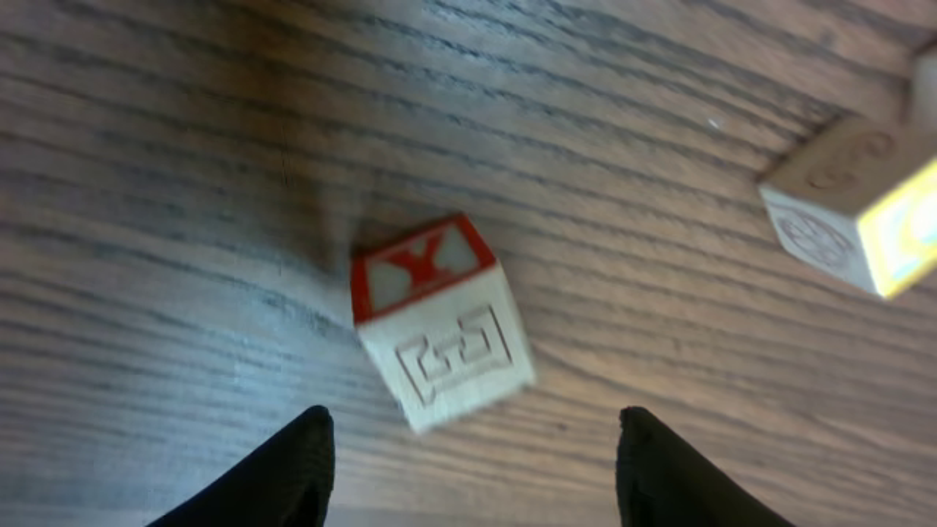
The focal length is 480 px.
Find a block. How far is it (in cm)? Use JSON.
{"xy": [437, 316], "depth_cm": 8.8}
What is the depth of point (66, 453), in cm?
11.5
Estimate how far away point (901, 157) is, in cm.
10.7
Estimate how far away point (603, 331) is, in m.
0.14
